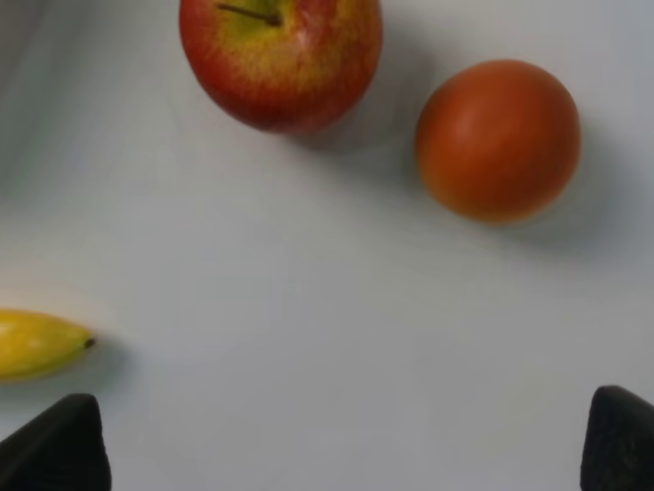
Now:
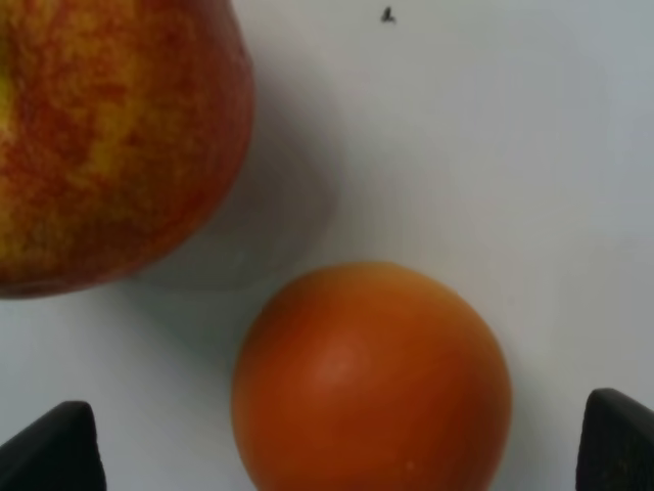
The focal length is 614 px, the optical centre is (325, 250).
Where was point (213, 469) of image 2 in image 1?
[424, 259]
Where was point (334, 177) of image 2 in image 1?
[430, 48]
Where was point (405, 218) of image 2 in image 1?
[480, 53]
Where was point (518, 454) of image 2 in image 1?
[611, 170]
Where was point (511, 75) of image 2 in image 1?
out of view
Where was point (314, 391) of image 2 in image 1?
[471, 120]
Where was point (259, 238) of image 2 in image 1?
[400, 103]
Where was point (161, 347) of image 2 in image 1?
[367, 193]
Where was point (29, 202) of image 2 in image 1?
[318, 42]
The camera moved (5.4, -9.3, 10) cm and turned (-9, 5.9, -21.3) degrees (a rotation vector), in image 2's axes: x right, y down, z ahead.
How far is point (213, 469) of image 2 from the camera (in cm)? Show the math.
Match in image 1: (424, 259)
Lens distortion: small
With the camera's turn undone = (424, 259) rotated by (9, -5.9, 21.3) degrees = (369, 188)
Disparity in y = 188 − 469 = -281 px
Pixels from centre = 188 − 250 = -62 px
Depth = (focal length × move down − pixels from centre × move ahead) / disparity = (614 × (-9.3) − (-62) × 10) / (-281) = (-5710.2 − (-620)) / (-281) = -5090.2 / (-281) = 18.1 cm
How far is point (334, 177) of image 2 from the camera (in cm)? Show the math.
Match in image 1: (430, 48)
Lens distortion: small
With the camera's turn undone = (430, 48) rotated by (9, -5.9, 21.3) degrees = (458, -14)
Disparity in y = -14 − 177 = -191 px
Pixels from centre = -14 − 250 = -264 px
Depth = (focal length × move down − pixels from centre × move ahead) / disparity = (614 × (-9.3) − (-264) × 10) / (-191) = (-5710.2 − (-2640)) / (-191) = -3070.2 / (-191) = 16.1 cm
